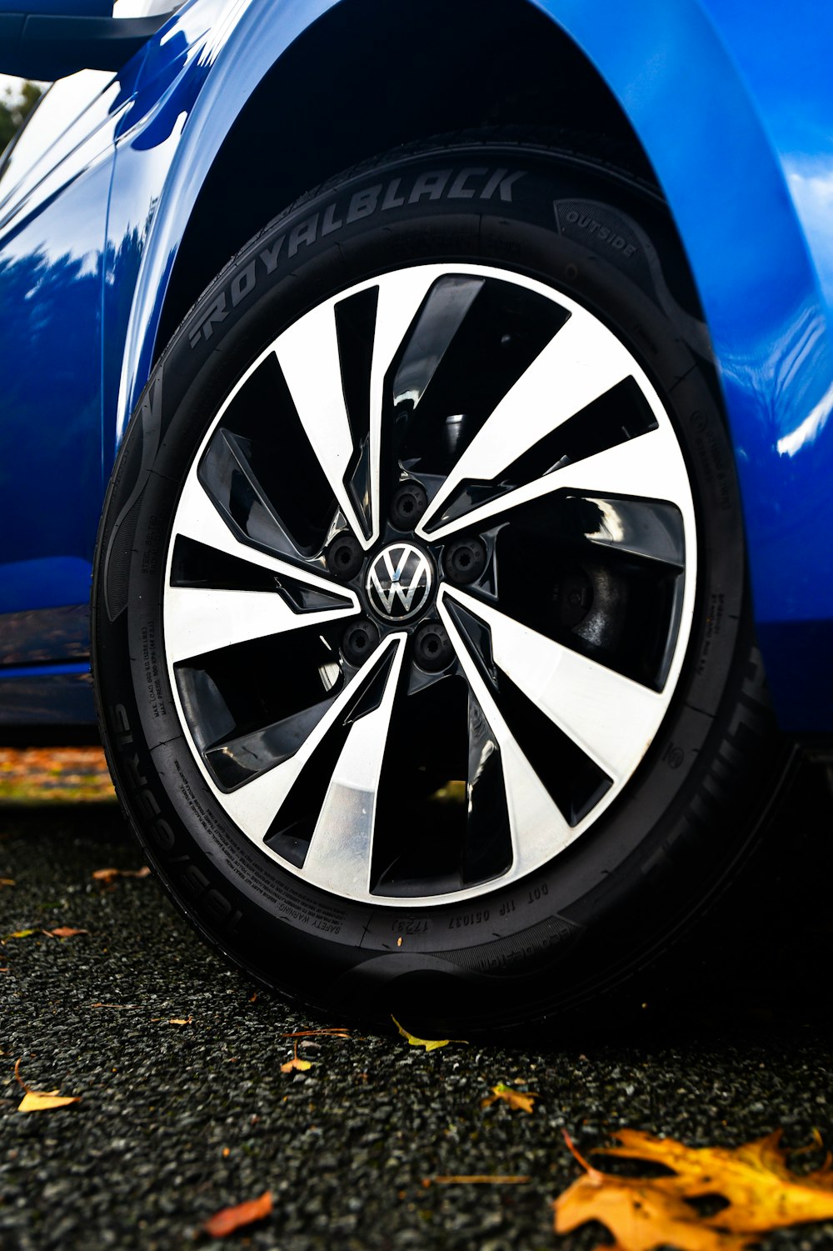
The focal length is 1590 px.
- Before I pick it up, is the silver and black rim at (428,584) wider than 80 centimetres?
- no
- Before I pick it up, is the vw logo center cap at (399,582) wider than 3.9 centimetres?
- yes
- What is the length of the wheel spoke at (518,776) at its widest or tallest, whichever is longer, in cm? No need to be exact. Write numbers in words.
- nineteen centimetres
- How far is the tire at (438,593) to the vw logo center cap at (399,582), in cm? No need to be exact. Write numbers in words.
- three centimetres
